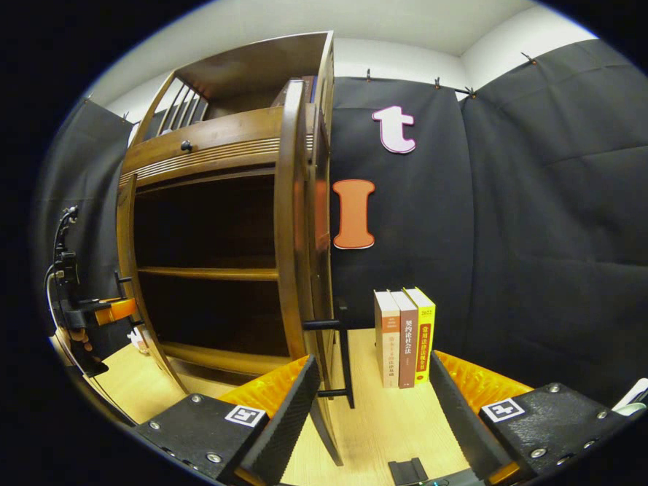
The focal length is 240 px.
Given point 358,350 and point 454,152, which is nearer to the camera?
point 358,350

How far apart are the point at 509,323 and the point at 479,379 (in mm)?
856

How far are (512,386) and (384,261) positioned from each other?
754 millimetres

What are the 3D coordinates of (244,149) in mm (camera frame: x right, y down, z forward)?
(-118, -154, 309)

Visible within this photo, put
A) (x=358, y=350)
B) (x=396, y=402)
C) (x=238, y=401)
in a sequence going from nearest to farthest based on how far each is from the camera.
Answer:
(x=238, y=401) → (x=396, y=402) → (x=358, y=350)

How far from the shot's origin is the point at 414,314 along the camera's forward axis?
0.310m

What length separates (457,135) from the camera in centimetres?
87.3

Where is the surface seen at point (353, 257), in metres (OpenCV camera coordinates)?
(0.099, 0.054, 0.811)

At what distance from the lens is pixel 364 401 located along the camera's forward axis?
0.301m

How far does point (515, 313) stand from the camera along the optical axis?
2.035ft

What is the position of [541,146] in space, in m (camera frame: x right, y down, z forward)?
(0.740, -0.434, 0.525)

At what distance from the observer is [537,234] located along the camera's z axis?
1.883 ft

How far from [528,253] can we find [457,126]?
73.1 centimetres

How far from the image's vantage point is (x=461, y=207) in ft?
2.710

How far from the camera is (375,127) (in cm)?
87.3

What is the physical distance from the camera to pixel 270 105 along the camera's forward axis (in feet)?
2.617

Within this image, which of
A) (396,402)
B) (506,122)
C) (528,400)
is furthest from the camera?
(506,122)

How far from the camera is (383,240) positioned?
810mm

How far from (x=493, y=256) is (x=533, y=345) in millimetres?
439

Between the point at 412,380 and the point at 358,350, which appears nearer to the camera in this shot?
the point at 412,380

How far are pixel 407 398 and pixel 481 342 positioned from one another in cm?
72.4

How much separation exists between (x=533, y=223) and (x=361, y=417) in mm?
841

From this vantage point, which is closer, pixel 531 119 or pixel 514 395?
pixel 514 395
